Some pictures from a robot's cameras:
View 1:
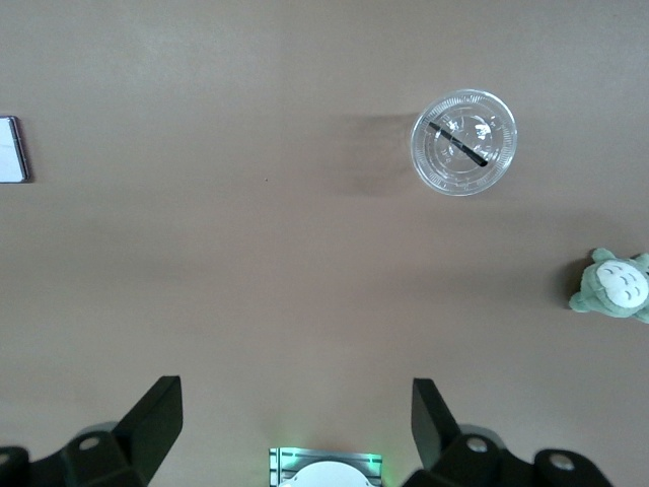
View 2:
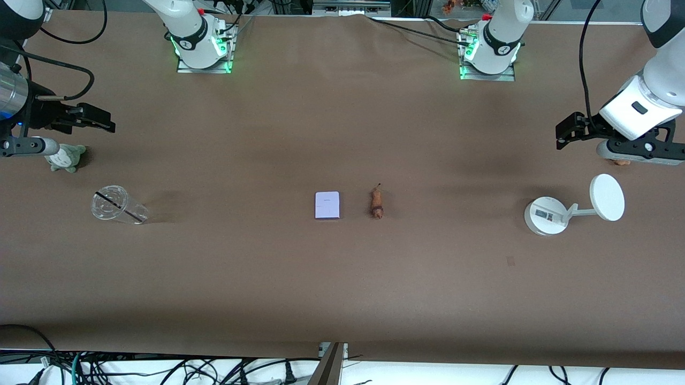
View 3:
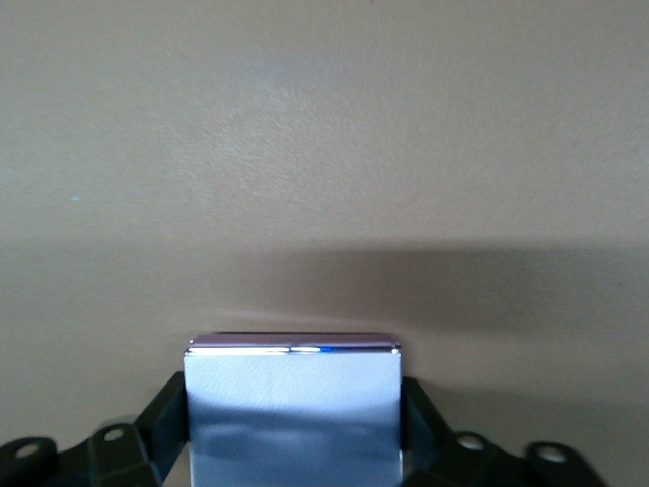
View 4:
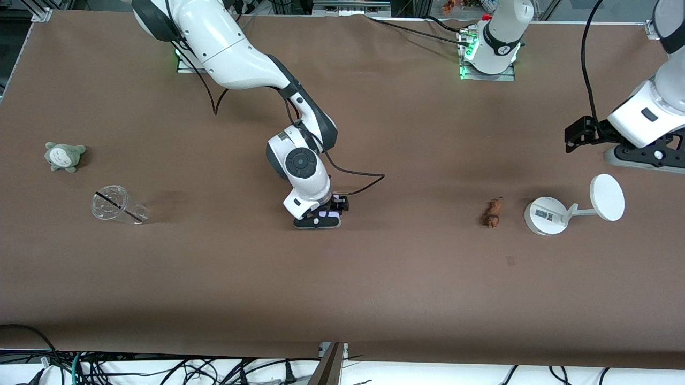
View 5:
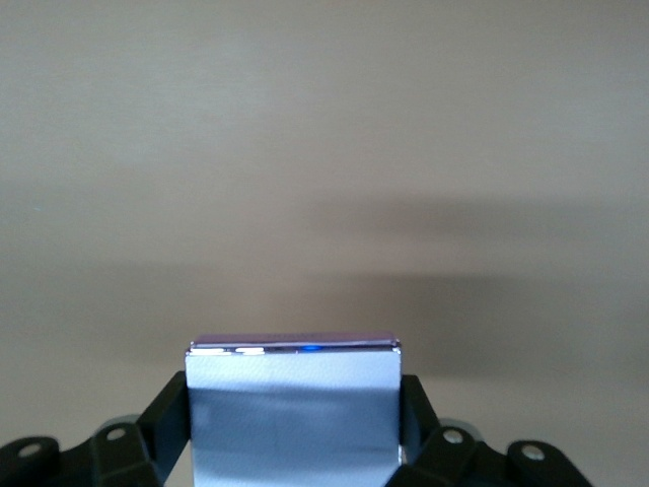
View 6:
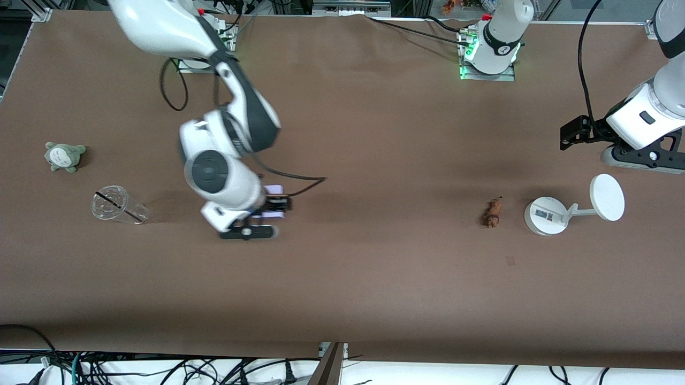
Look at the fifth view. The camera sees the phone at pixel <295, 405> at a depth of 13.5 centimetres.
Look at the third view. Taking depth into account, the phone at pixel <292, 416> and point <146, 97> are 12.7 centimetres apart.
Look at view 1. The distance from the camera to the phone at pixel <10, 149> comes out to 51.8 centimetres.
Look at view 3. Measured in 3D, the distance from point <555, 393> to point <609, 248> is 5.5 centimetres.
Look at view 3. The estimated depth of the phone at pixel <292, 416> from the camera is 13.2 centimetres.
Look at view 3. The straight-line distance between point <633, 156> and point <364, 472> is 14.0 centimetres.
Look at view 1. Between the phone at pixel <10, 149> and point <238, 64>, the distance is 32.8 centimetres.
